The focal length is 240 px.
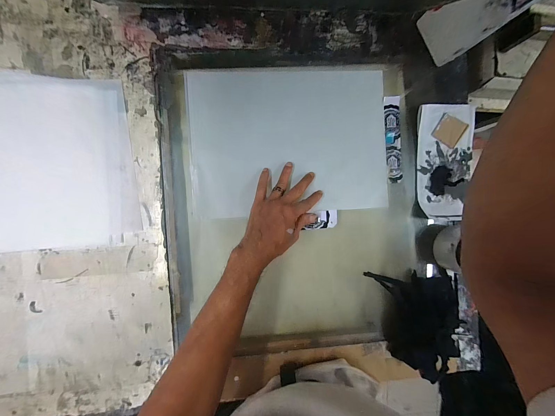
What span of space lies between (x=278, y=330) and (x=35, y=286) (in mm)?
415

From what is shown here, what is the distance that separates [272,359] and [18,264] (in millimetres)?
447

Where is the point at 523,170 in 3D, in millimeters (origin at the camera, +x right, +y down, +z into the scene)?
(136, -21, 132)

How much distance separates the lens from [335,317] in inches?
18.70

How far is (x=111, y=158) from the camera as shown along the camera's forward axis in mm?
392

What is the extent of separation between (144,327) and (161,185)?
0.243 m

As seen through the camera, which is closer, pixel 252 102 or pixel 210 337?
pixel 210 337

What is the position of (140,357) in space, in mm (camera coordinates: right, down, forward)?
(-232, 254, 407)

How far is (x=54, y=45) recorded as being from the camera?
1.237ft

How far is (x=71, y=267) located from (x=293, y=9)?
1.887 feet

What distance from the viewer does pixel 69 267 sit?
394 millimetres

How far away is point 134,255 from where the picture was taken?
1.323ft

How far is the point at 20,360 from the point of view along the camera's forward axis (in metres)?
0.385

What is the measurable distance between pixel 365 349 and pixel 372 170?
333mm

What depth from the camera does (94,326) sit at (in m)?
0.397

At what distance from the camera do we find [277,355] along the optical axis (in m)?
0.430

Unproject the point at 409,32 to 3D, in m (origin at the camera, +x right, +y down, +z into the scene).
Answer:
(0.238, -0.316, 0.429)

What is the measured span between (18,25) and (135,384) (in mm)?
601

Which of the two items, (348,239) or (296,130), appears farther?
(348,239)

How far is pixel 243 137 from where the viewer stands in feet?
1.355

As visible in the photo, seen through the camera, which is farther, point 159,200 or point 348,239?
point 348,239
